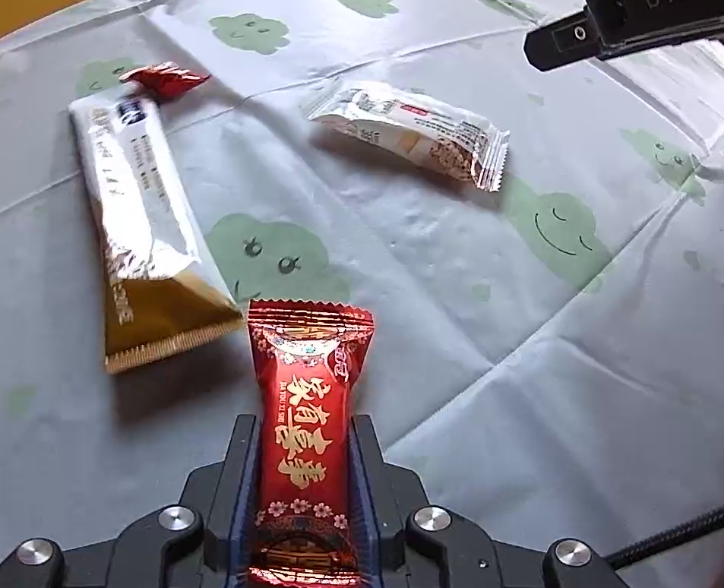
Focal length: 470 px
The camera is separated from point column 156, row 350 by 126 millimeters.
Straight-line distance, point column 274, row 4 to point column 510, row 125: 186 millimeters.
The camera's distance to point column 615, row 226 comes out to 191 millimeters.
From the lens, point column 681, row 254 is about 188 millimeters away.
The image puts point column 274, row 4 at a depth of 278 millimeters.
